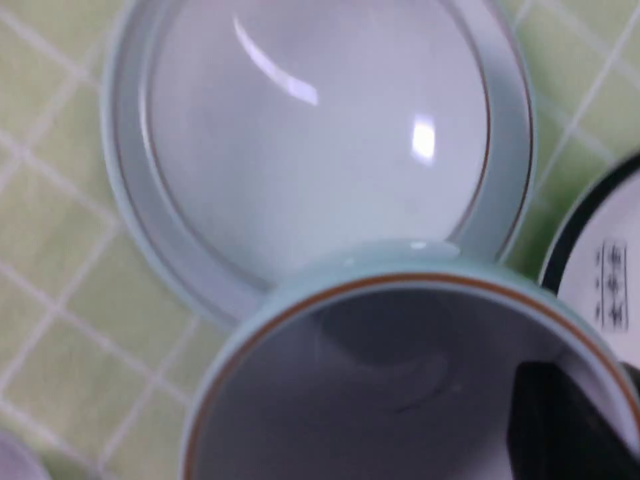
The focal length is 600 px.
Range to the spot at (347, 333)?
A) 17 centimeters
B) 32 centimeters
A

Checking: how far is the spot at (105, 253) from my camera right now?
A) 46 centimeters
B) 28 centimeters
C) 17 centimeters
B

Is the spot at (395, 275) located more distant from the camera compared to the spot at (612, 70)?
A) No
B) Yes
A

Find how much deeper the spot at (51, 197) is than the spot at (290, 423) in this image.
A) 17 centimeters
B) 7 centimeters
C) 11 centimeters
C

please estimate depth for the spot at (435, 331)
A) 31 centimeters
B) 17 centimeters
B

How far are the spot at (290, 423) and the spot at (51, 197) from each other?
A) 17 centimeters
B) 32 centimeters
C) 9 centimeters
A

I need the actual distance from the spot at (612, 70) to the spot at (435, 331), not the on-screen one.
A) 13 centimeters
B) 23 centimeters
B

